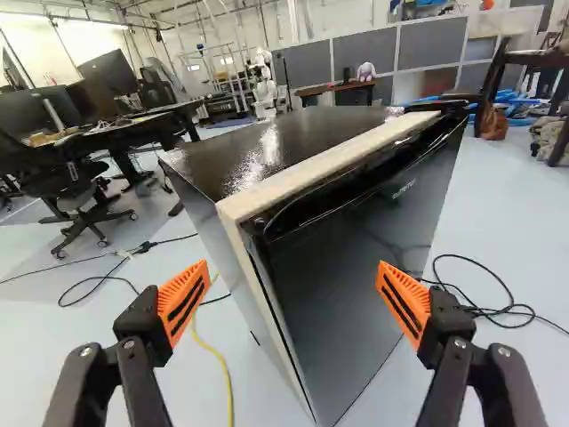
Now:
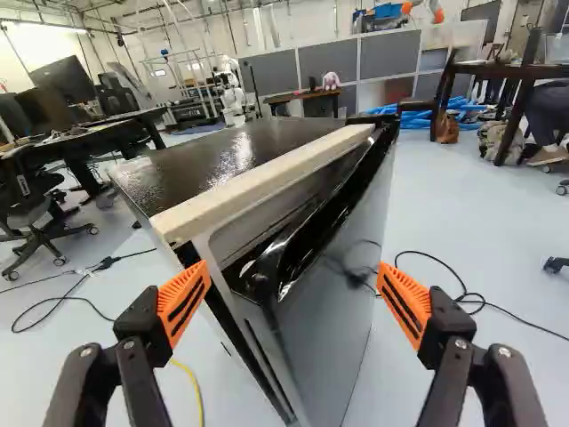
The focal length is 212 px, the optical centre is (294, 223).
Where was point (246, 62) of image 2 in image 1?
[279, 54]
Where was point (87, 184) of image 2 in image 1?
[128, 173]
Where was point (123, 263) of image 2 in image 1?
[160, 248]
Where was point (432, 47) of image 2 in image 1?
[479, 35]
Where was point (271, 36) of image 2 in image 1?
[305, 27]
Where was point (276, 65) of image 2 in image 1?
[309, 56]
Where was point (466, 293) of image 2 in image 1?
[513, 303]
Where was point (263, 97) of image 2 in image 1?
[295, 90]
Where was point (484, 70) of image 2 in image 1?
[539, 61]
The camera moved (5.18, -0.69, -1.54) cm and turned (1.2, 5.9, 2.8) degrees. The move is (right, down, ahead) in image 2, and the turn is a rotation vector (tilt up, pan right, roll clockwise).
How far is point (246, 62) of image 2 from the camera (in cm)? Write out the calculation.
Match in image 1: (279, 54)
Lens distortion: small
With the camera's turn undone = (279, 54) rotated by (-1.2, -5.9, -2.8) degrees = (249, 60)
Disparity in x = 249 - 246 = 3 px, too small to triangulate
Estimated depth ≈ 270.0 cm
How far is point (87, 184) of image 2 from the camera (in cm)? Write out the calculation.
Match in image 1: (128, 173)
Lens distortion: too large to triangulate
Estimated depth ≈ 247.5 cm
